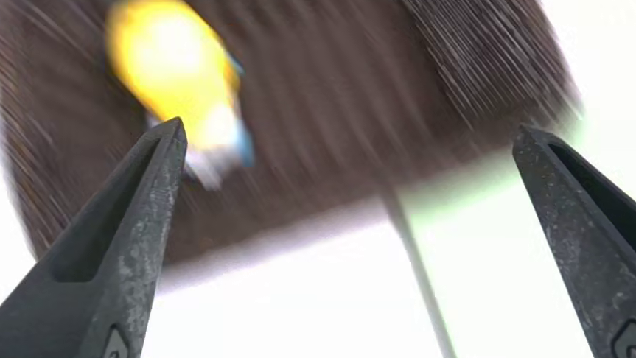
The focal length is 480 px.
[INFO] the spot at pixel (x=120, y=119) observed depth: 34 centimetres
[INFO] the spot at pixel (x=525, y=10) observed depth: 27 centimetres
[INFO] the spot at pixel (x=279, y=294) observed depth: 33 centimetres
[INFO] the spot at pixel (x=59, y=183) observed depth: 26 centimetres
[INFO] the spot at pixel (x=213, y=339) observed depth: 32 centimetres
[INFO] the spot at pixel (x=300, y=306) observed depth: 33 centimetres
